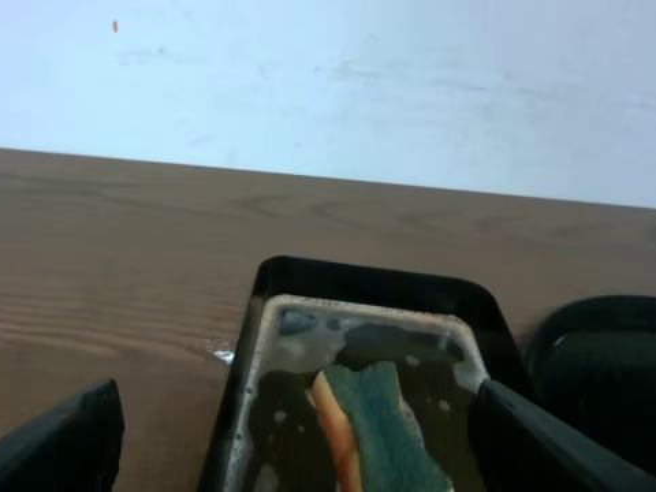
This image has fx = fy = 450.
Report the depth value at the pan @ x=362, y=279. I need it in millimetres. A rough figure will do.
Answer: 368 mm
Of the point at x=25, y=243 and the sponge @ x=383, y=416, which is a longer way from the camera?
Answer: the point at x=25, y=243
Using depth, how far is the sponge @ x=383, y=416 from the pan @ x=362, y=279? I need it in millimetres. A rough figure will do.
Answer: 133 mm
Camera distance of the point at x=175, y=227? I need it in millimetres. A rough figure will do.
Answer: 456 mm
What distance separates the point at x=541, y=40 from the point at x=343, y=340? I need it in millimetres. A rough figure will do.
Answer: 445 mm
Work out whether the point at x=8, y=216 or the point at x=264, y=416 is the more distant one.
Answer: the point at x=8, y=216
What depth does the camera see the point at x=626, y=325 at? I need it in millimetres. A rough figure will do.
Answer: 406 mm
